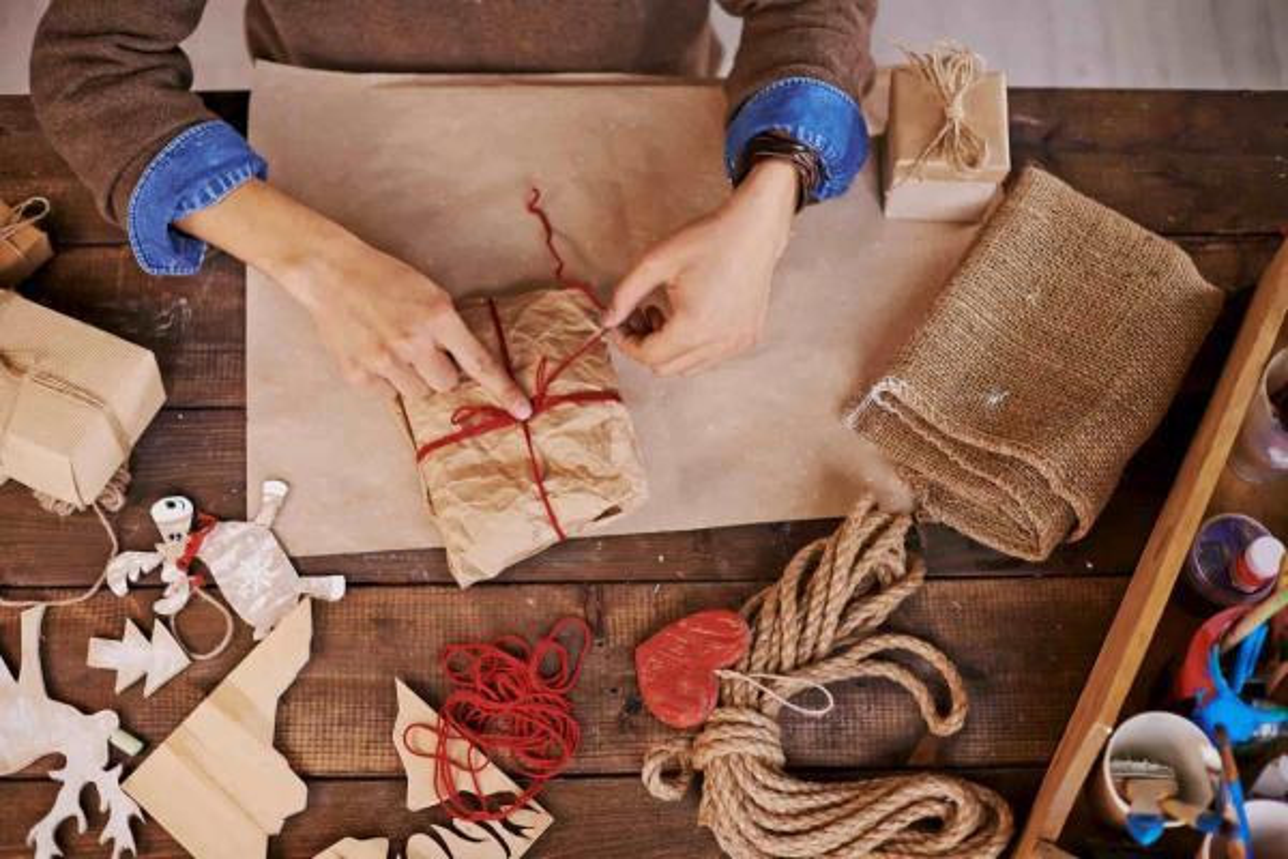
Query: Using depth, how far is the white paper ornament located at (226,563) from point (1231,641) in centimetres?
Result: Around 62.1 cm
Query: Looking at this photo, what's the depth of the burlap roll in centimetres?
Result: Around 120.3 cm
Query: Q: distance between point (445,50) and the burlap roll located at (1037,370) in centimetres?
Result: Around 46.8 cm
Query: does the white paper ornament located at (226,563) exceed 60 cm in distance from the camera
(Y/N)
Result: Y
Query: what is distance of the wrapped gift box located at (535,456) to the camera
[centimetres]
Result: Around 115.7 cm
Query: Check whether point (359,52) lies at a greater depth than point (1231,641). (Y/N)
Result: Y
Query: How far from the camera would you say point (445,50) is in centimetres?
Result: Around 129.8 cm
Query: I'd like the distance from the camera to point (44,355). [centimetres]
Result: Around 117.0 cm
